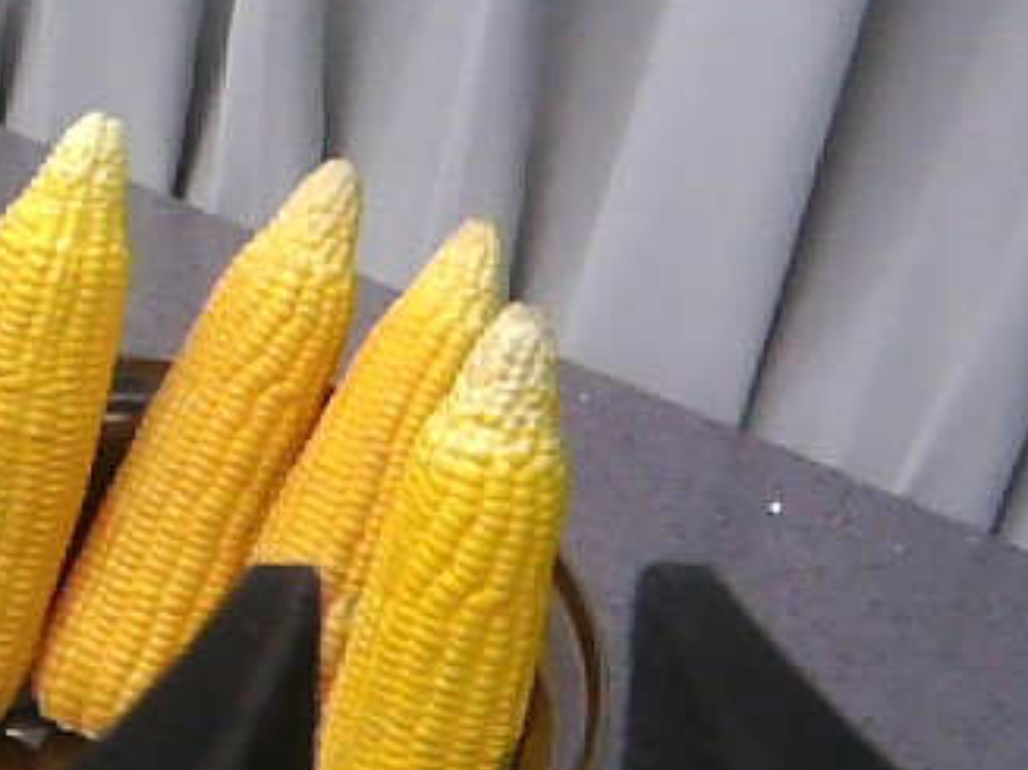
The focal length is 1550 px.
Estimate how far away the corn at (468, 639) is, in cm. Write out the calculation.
Physical size: about 4.5 cm
Opposite edges: (358, 611), (535, 657)
Size in the image = sqrt((535 - 358)^2 + (657 - 611)^2) = 183 px
Distance = focal length * physical size / size in the image = 1550 * 4.5 / 183 = 38.1 cm
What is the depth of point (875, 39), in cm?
66.9
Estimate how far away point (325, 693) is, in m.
0.409
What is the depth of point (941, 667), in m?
0.636
